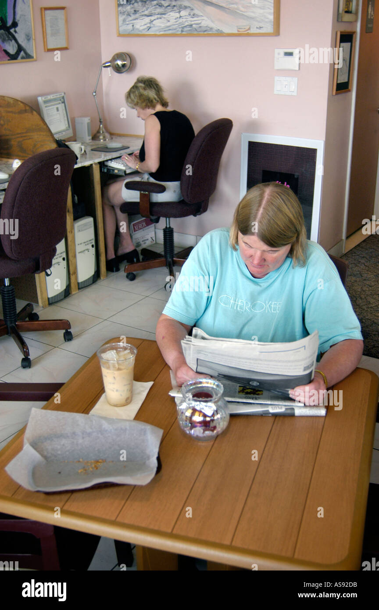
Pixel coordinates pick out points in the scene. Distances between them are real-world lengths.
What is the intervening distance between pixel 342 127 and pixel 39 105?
1.94 m

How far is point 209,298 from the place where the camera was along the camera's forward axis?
1.62 meters

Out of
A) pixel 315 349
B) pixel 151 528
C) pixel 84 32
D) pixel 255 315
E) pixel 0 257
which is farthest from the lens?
pixel 84 32

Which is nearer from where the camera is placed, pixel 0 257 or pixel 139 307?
pixel 0 257

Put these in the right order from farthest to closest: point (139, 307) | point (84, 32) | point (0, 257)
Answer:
point (84, 32) → point (139, 307) → point (0, 257)

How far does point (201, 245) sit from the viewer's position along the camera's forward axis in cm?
162

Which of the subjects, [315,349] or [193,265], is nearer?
[315,349]

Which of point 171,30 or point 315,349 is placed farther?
point 171,30

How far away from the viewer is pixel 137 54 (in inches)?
161

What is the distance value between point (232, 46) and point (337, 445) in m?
3.12

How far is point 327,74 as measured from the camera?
3.37m

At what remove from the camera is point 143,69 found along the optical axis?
13.5 ft

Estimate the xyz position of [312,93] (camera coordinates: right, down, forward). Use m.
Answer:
(0.73, -1.25, 3.45)

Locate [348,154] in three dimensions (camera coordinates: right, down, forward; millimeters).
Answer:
(1075, -1022, 3941)

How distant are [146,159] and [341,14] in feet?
4.57

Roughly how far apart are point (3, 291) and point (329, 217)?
2.18 metres

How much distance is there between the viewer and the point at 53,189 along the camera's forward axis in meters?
2.59

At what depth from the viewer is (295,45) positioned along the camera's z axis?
11.2 ft

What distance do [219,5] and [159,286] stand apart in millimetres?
1778

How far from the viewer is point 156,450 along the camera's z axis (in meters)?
1.11

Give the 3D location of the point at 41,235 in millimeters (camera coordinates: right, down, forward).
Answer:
(-673, -316, 2645)

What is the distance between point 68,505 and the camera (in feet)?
3.36

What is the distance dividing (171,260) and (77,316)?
0.83m
